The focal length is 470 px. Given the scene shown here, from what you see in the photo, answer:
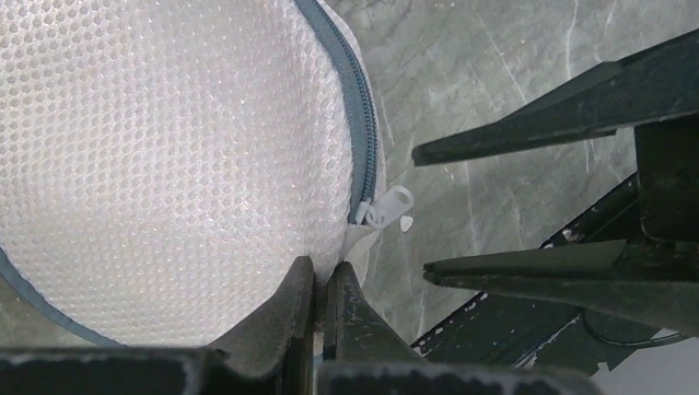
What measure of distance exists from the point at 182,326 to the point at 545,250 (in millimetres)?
125

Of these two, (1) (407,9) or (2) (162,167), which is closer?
(2) (162,167)

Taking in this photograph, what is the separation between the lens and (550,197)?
33.6 centimetres

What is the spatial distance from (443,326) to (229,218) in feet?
0.69

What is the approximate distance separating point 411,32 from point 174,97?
18.5 cm

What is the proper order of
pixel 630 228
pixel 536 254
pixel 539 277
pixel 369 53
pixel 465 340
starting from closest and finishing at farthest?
1. pixel 539 277
2. pixel 536 254
3. pixel 369 53
4. pixel 465 340
5. pixel 630 228

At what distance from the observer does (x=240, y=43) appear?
5.52 inches

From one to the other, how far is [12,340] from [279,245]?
7.57 inches

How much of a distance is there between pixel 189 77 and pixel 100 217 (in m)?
0.06

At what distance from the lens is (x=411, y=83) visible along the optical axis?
298 mm

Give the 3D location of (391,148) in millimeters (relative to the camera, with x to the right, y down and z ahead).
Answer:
(26, -31, 298)

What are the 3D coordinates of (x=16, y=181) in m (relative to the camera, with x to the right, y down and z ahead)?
(-0.114, -0.006, 0.161)

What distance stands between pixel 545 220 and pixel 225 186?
10.15 inches

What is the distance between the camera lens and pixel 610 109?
0.360ft

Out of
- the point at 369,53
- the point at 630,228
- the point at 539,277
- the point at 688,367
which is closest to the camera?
the point at 539,277

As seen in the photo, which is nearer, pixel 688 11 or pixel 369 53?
pixel 369 53

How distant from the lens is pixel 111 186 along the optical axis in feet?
0.52

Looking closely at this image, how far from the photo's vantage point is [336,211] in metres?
0.13

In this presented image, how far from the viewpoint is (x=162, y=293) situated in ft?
0.54

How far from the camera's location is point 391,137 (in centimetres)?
29.7

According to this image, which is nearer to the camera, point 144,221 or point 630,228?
point 144,221

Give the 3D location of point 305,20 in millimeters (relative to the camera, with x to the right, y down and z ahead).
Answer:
(-12, -47, 127)

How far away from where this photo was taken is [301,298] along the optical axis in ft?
0.35
